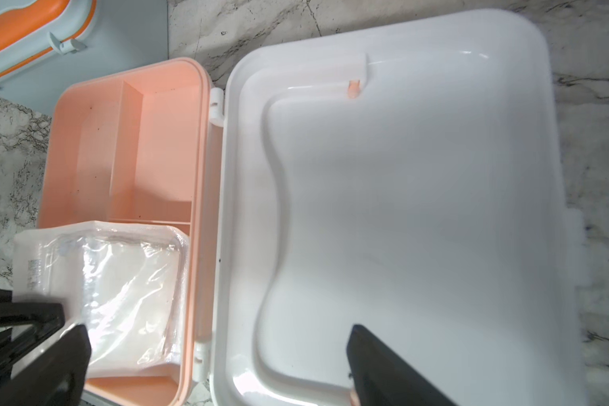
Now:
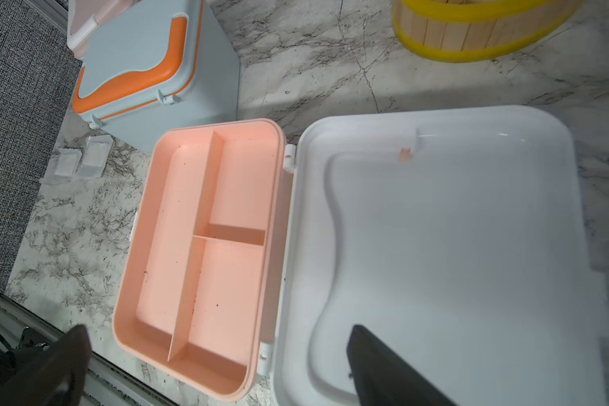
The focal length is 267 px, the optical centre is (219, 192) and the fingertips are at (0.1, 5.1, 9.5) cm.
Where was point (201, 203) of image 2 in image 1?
[116, 175]
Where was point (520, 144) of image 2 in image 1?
[485, 62]
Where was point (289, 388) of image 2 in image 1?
[233, 386]
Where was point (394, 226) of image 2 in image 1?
[344, 180]
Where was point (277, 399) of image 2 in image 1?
[218, 404]
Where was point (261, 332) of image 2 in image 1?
[194, 330]
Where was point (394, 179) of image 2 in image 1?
[343, 121]
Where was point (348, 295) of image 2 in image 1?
[297, 270]
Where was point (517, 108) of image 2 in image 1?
[482, 12]
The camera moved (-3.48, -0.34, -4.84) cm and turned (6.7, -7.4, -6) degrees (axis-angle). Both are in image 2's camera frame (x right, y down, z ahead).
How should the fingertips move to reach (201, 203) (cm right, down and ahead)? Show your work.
Match in image 1: (116, 175)
Lens distortion: small
Corrected for the turn = (116, 175) rotated by (-6.7, 7.4, 6) degrees = (155, 198)
Shift in x = 155 - 201 = -46 px
Pixels from centre = 155 - 219 = -64 px
Depth = (focal length * move right - pixels from centre * move ahead) / shift = (267 * (-3.48) - (-64) * (-4.84)) / (-46) = (-929.16 - 309.76) / (-46) = -1238.92 / (-46) = 26.9 cm
Right of the camera = (x - centre x) * depth / focal length = (201 - 219) * 26.9 / 267 = -1.8 cm
Down from the camera = (y - centre y) * depth / focal length = (203 - 192) * 26.9 / 267 = 1.1 cm
Offset = (right, down, depth) - fingertips = (-1.8, 1.1, 26.9) - (0.1, 5.1, 9.5) = (-1.9, -4.0, 17.4) cm
Between the fingers? no
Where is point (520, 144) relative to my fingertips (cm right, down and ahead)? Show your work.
Match in image 1: (485, 62)
Lens distortion: small
Corrected for the turn = (485, 62) rotated by (-6.7, 7.4, 6) degrees = (561, 115)
Shift in x = 561 - 520 = 41 px
Pixels from centre = 561 - 219 = 342 px
Depth = (focal length * move right - pixels from centre * move ahead) / shift = (267 * (-3.48) - 342 * (-4.84)) / 41 = (-929.16 - (-1655.28)) / 41 = 726.12 / 41 = 17.7 cm
Right of the camera ≈ 20.1 cm
Down from the camera ≈ -3.0 cm
Offset = (right, down, depth) - fingertips = (20.1, -3.0, 17.7) - (0.1, 5.1, 9.5) = (20.0, -8.1, 8.2) cm
Between the fingers? no
